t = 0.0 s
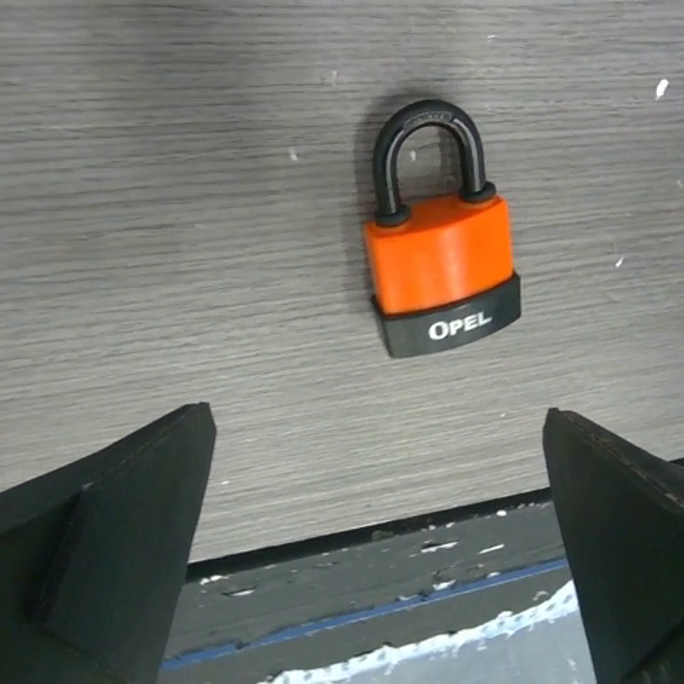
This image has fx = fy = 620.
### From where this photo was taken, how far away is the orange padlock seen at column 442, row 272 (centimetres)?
17.8 cm

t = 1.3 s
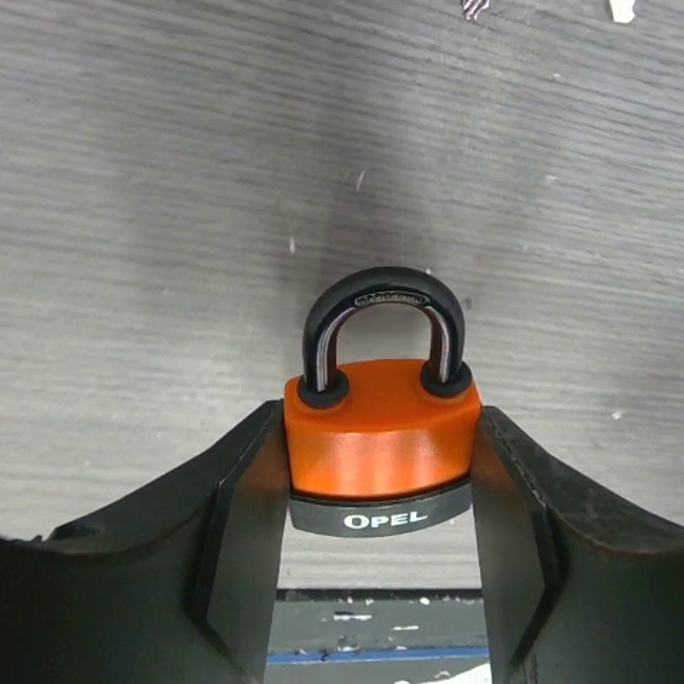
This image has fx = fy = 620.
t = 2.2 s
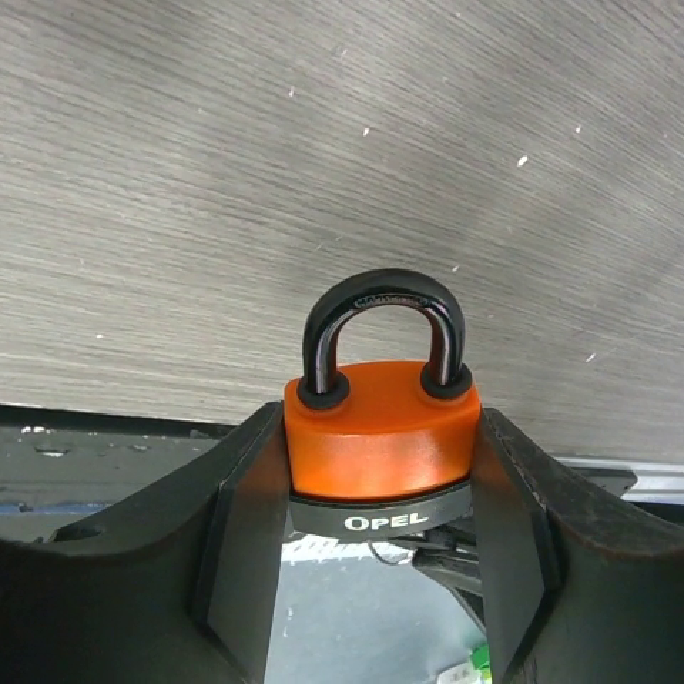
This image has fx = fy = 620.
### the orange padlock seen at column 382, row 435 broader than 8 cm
no

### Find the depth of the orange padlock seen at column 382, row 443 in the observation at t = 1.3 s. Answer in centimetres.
12.8 cm

